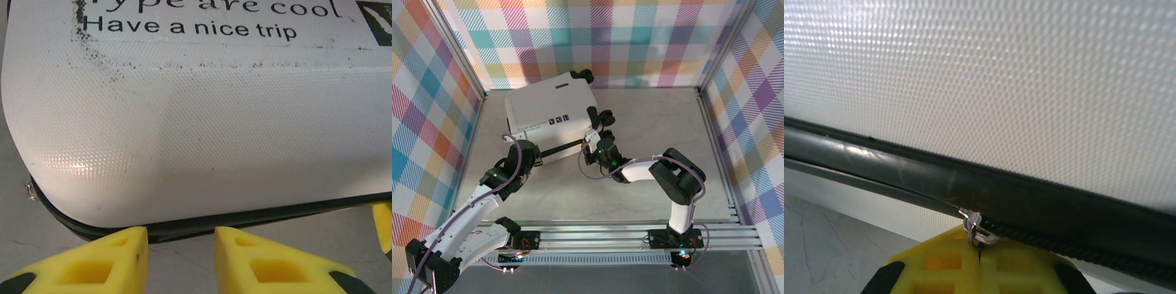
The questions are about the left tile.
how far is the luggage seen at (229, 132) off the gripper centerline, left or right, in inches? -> right 0.7 in
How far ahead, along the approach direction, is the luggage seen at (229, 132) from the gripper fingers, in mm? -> 25 mm
